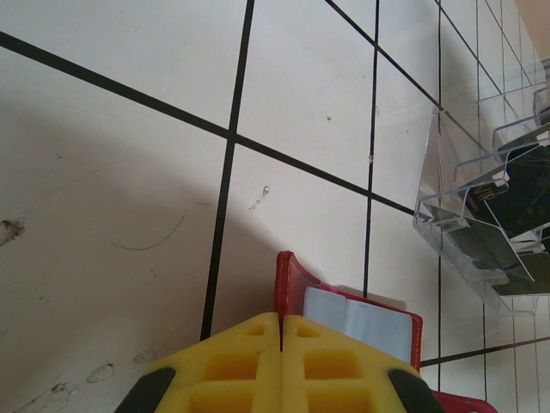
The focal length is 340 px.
Relative to the end effector, the credit cards located at x=507, y=185 falls on the right.
